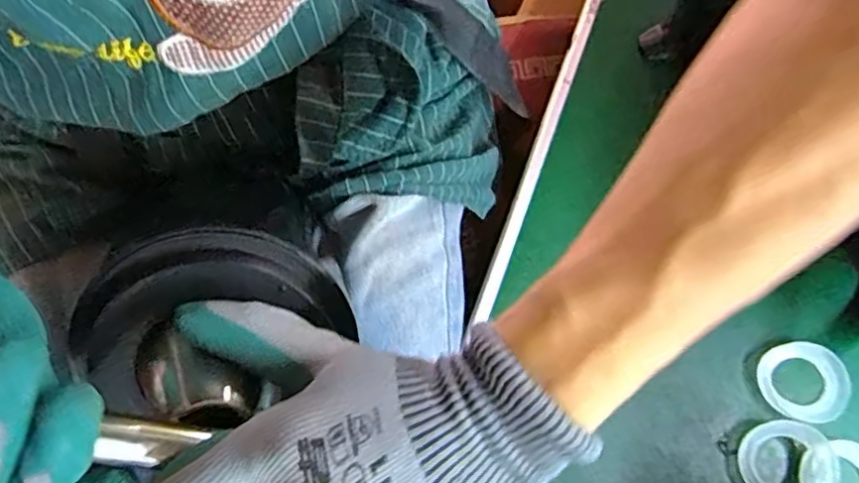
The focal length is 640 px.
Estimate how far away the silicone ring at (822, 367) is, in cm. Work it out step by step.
Opposite edges: (754, 382), (851, 382)
Real size ≈ 6.9 cm
Size in pixels = 851 - 754 = 97 px
Distance = focal length * real size / size in pixels = 640 * 6.9 / 97 = 45.5 cm
